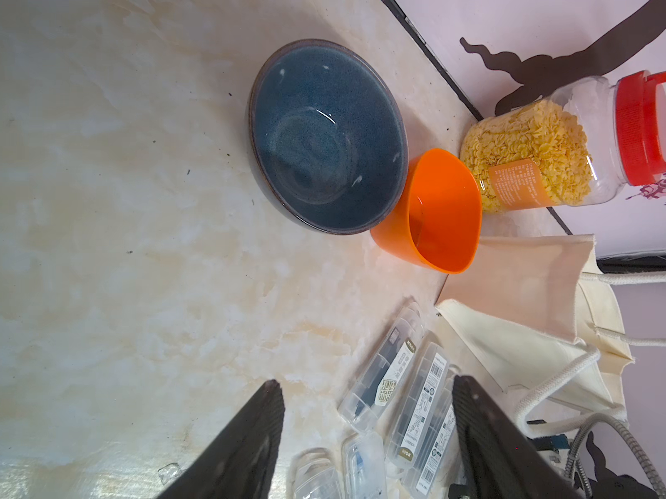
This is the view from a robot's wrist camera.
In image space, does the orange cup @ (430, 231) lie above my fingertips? Yes.
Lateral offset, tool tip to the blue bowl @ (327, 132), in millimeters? For the blue bowl @ (327, 132): 37 millimeters to the left.
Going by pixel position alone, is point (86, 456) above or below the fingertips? In the picture, point (86, 456) is below the fingertips.
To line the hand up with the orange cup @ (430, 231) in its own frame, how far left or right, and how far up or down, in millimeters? To center the orange cup @ (430, 231) on the tool axis, the gripper moves 81 millimeters to the right and 60 millimeters down.
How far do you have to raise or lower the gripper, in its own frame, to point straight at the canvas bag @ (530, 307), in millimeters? The gripper's vertical error to the canvas bag @ (530, 307), expressed in its own frame, is 103 millimeters down.
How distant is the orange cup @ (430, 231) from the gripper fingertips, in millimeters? It's 273 millimeters.
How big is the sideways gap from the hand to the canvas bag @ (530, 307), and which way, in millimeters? 172 millimeters to the right or so.
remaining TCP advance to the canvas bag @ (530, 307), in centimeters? Estimated 16.8 centimeters.
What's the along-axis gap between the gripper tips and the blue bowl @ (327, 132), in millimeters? 225 millimeters.
